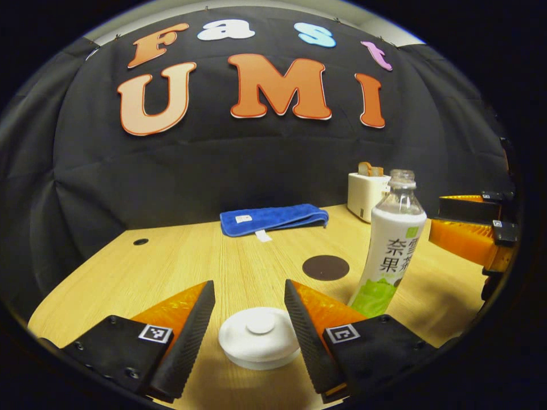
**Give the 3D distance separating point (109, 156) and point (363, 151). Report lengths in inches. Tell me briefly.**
Estimated: 36.9 inches.

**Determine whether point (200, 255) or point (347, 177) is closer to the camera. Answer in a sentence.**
Pretty sure it's point (200, 255).

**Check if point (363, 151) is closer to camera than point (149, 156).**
No.

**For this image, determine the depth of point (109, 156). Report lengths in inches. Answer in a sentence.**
It's 16.8 inches away.

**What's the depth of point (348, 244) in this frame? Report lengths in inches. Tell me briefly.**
16.8 inches or so.

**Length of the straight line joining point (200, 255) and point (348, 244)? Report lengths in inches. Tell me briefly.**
Close to 14.9 inches.

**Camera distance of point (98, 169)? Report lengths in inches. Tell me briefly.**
About 16.4 inches from the camera.

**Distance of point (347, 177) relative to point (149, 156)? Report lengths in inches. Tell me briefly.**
Roughly 28.8 inches.

